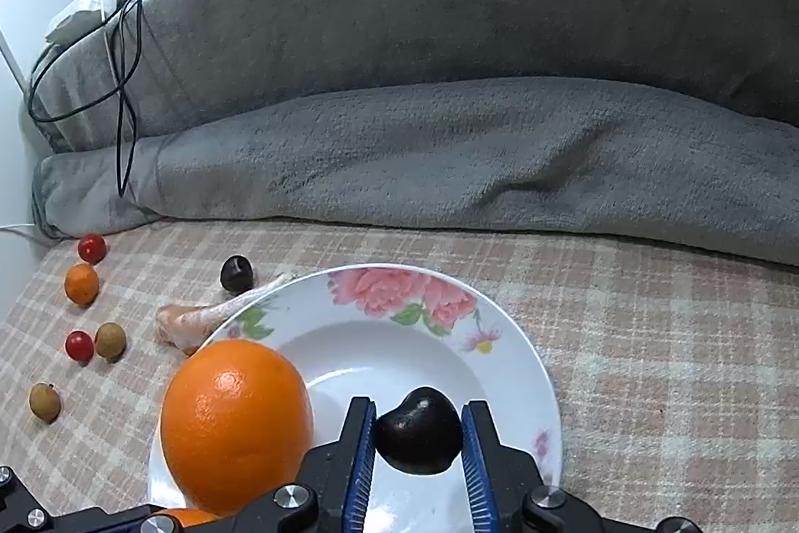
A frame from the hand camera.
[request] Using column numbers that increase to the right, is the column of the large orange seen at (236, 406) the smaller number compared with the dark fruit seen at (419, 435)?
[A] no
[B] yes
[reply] B
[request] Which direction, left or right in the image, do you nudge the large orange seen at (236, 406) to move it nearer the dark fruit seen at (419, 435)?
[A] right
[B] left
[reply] A
